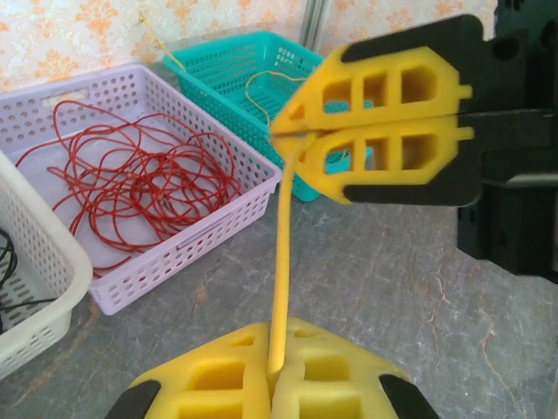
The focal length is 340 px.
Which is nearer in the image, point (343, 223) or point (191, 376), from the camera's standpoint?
point (191, 376)

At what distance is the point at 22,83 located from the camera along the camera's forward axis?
1.508ft

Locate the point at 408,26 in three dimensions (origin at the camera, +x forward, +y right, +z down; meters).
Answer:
(0.683, 0.269, -0.369)

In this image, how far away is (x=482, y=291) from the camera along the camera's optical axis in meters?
0.462

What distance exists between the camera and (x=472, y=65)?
0.092 meters

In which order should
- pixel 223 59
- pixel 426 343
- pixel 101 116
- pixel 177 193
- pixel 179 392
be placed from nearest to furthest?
pixel 179 392, pixel 426 343, pixel 177 193, pixel 101 116, pixel 223 59

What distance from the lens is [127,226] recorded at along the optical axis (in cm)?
43.3

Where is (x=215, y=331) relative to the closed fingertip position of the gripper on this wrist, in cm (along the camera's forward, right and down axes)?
(27.4, -6.4, 9.5)

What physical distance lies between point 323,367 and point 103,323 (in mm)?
349

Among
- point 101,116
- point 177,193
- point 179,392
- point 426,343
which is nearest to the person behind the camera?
point 179,392

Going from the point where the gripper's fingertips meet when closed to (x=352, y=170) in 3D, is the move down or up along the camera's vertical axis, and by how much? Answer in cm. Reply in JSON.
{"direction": "up", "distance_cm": 4.7}

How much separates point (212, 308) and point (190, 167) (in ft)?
0.761

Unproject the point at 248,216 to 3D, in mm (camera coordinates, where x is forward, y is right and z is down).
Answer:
(446, -34, 7)

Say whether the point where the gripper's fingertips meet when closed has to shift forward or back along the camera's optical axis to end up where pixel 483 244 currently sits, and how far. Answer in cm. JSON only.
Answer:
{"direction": "forward", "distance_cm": 3.7}

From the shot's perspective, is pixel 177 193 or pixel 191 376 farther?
pixel 177 193

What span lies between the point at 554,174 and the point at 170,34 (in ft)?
2.036

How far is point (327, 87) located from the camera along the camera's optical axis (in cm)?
11.2

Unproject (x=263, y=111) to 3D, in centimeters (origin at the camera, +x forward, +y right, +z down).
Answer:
(65.7, -2.1, -19.0)

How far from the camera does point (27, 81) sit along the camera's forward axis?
18.22 inches

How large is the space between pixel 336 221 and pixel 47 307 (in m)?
0.366

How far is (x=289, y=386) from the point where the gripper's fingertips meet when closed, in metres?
0.034

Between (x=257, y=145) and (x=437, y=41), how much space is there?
0.397m

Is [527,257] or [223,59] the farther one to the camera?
[223,59]

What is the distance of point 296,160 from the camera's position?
116mm

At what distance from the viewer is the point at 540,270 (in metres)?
0.110

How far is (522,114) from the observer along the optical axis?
87 millimetres

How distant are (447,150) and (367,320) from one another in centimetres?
34.7
